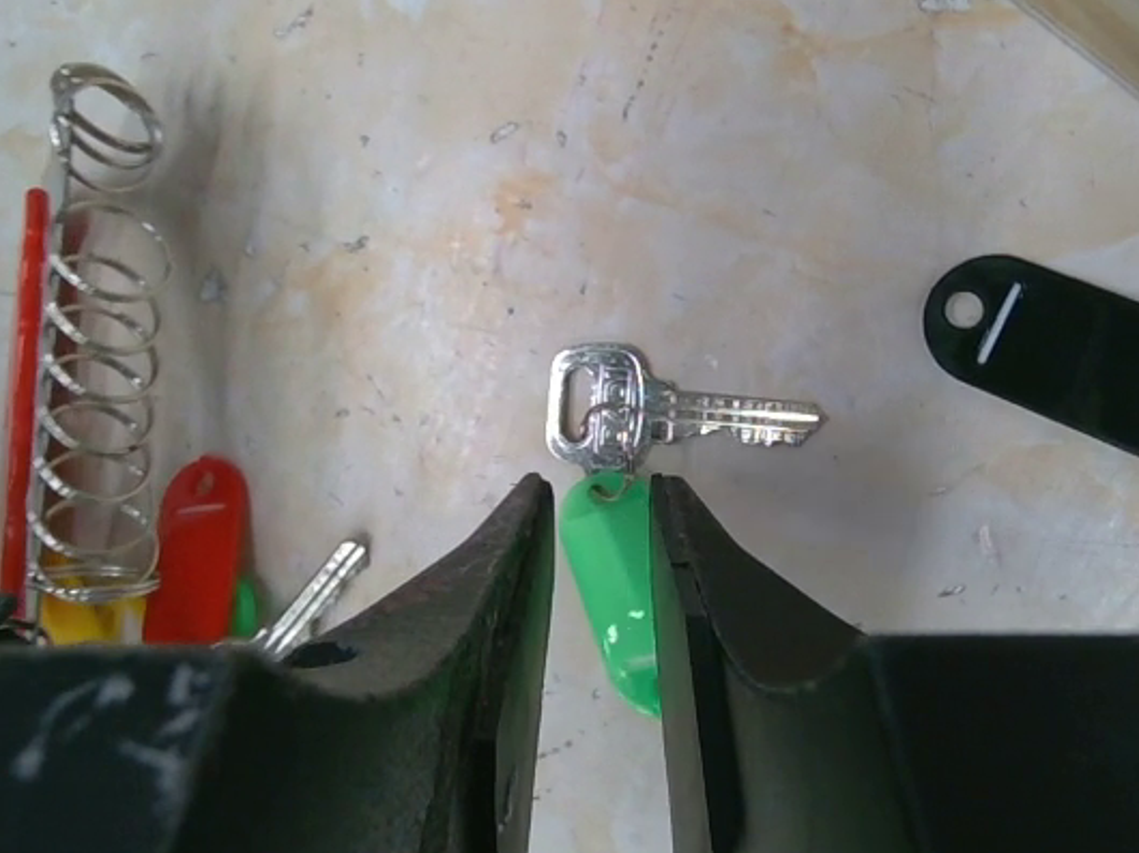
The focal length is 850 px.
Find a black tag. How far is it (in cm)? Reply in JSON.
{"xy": [1092, 359], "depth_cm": 13.3}
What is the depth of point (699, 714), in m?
0.075
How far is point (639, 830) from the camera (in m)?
0.166
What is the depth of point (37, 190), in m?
0.209
